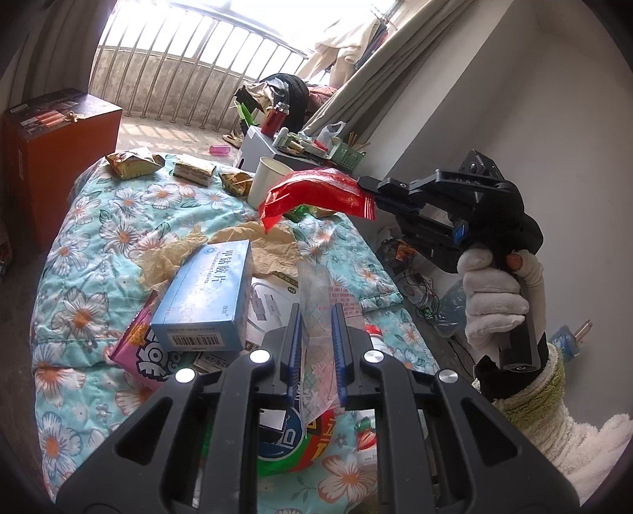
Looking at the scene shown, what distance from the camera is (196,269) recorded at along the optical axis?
0.205 meters

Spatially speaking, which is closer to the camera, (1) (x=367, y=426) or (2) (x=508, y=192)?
(2) (x=508, y=192)

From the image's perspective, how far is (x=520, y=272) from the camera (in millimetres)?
155

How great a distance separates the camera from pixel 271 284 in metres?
0.270

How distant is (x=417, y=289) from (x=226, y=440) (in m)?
1.659

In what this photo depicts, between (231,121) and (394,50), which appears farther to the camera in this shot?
(231,121)

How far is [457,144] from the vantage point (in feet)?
4.847

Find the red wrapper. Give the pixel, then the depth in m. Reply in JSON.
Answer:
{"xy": [317, 194], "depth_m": 0.199}

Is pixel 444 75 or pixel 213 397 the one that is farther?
pixel 444 75

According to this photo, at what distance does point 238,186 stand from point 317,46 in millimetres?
2084

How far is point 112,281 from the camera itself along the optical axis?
0.626ft

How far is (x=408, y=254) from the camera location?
1.527 m

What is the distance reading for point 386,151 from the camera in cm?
138.1

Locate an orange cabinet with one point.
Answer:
(52, 166)

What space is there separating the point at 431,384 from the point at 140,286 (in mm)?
271

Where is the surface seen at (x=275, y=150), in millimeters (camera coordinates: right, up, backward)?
(-202, 472, -1054)

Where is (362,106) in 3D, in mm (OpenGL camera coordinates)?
(283, 927, -1343)

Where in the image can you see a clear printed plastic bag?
[317, 316]

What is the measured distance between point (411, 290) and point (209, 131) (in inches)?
86.12

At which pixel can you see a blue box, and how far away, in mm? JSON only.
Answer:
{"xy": [206, 301], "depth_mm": 168}

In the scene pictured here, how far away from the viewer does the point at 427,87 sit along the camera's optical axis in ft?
3.703
